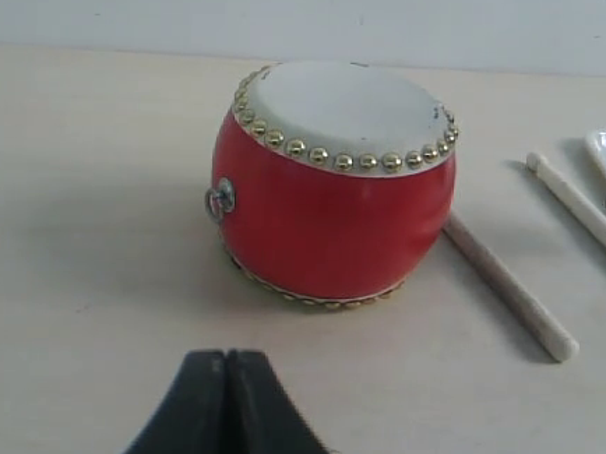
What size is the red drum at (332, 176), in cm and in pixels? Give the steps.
Actual span ≈ 14.7 cm
Edge pixels: (309, 303), (353, 63)
Span in pixels = √((353 - 309)² + (303 - 63)²) = 244 px
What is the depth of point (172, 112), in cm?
58.8
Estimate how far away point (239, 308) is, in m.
0.39
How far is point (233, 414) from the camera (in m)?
0.10
